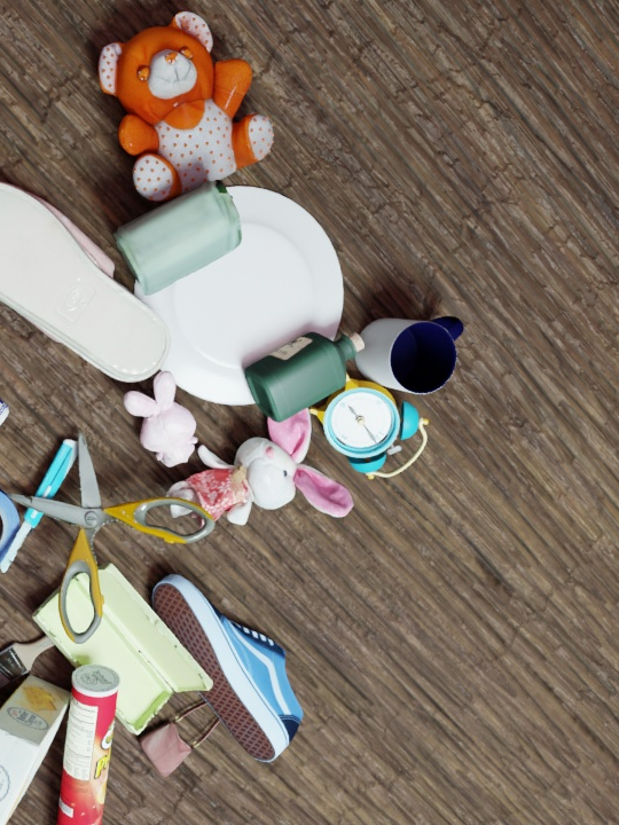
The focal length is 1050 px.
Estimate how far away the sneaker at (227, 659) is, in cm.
120.3
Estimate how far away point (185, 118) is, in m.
1.042
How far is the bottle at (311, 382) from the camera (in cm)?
115.9
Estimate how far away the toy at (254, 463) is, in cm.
116.1
